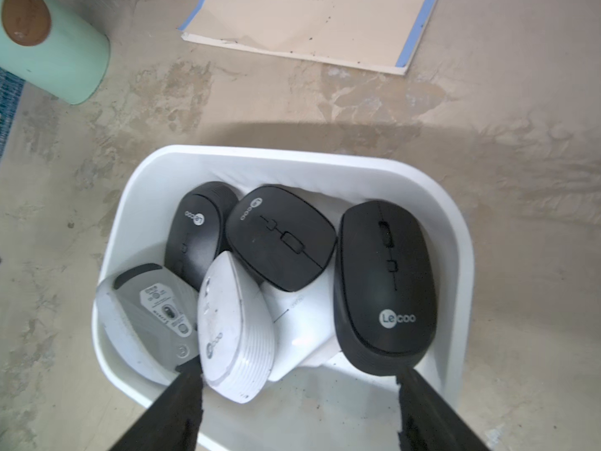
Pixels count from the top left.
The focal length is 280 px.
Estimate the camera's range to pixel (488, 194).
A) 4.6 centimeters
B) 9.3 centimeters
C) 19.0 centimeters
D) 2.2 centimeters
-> C
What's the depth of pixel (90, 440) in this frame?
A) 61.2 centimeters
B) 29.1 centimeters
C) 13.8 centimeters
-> B
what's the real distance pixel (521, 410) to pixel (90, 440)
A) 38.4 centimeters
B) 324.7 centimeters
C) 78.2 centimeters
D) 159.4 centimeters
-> A
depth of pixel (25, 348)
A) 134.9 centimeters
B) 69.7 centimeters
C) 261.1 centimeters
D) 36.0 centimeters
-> D
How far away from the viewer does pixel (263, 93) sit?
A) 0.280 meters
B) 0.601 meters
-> A
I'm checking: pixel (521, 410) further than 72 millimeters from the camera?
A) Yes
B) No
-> A
